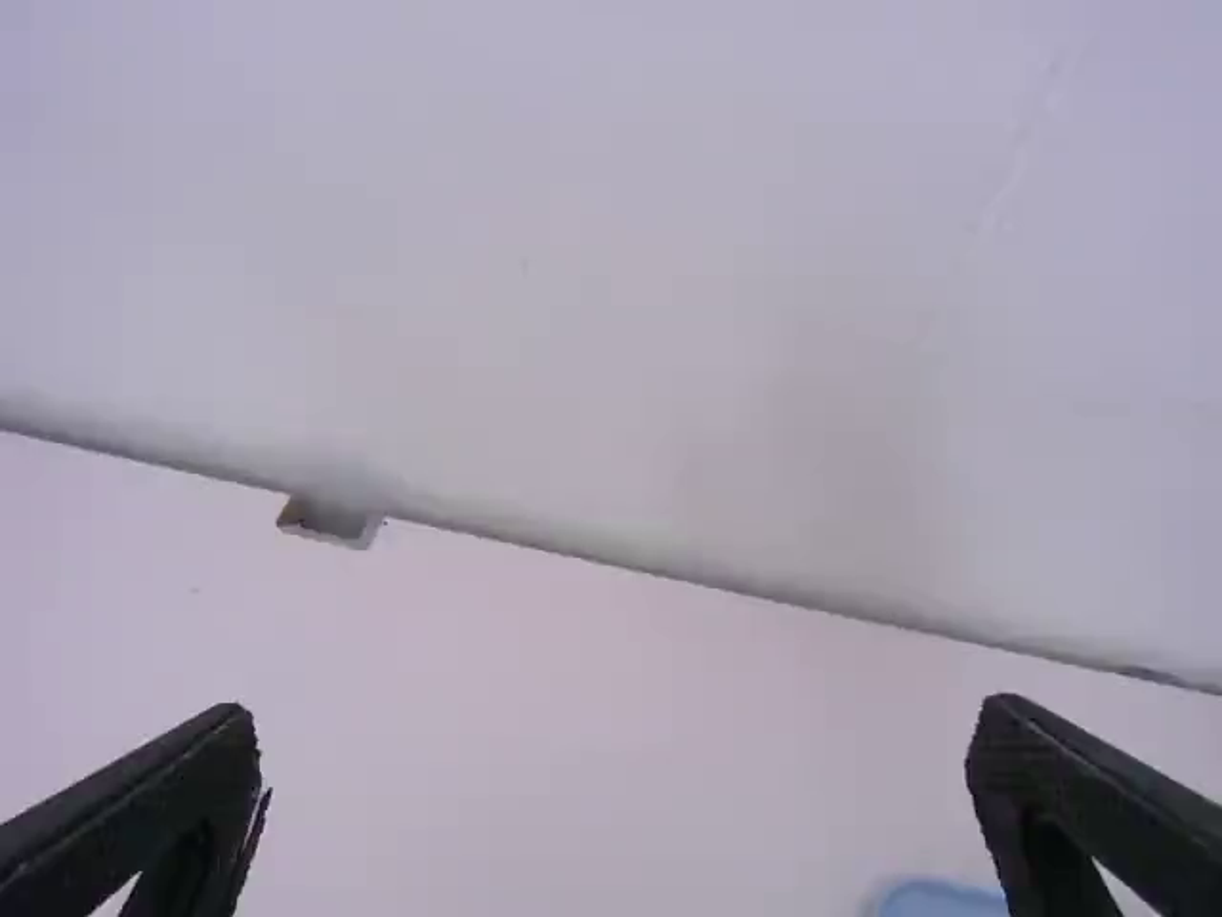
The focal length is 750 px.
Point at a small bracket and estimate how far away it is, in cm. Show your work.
Pixel: (329, 522)
Edges: (282, 511), (377, 534)
Size in the image = √((377 − 282)² + (534 − 511)²) = 98 px
Actual size ≈ 6.8 cm
Distance from the camera = focal length × actual size ÷ size in the image = 750 × 6.8 ÷ 98 = 52.0 cm
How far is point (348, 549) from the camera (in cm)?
49.3
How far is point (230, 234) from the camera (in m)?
0.406
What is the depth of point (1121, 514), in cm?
43.4
